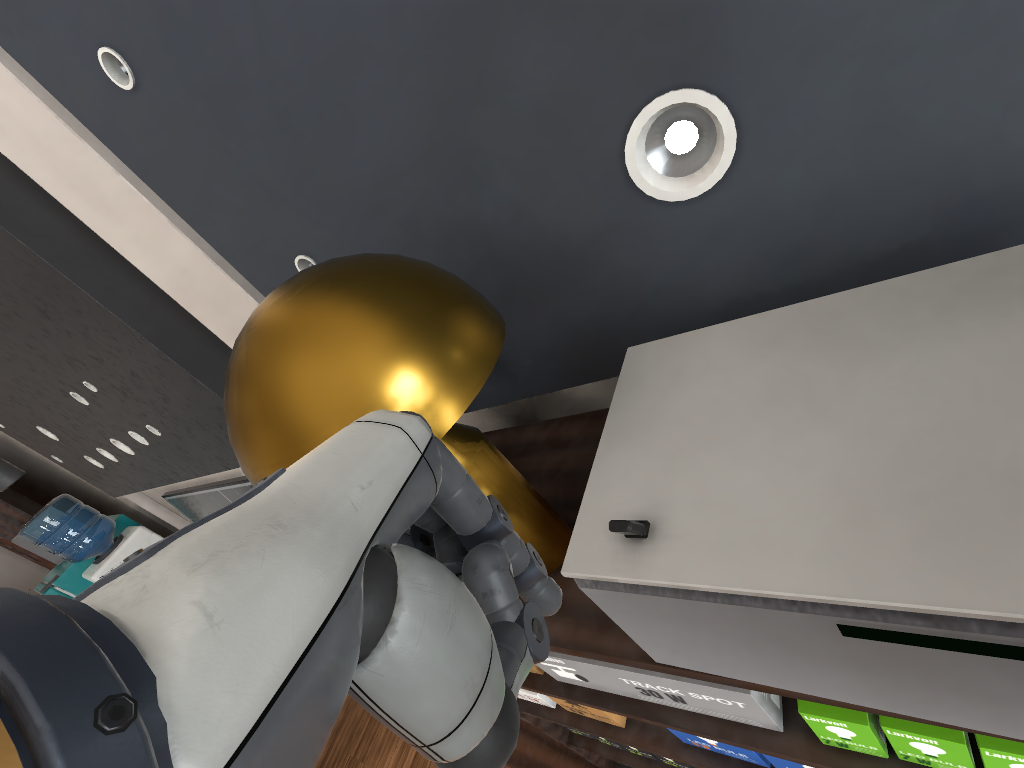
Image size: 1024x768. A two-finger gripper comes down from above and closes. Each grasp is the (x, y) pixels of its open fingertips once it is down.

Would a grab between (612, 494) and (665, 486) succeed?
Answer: No

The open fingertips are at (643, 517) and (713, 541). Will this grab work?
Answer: No

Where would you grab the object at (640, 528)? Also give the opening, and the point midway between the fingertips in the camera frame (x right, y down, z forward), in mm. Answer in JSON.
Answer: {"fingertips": [[606, 523], [667, 549]], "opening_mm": 55, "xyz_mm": [88, 109, 330]}

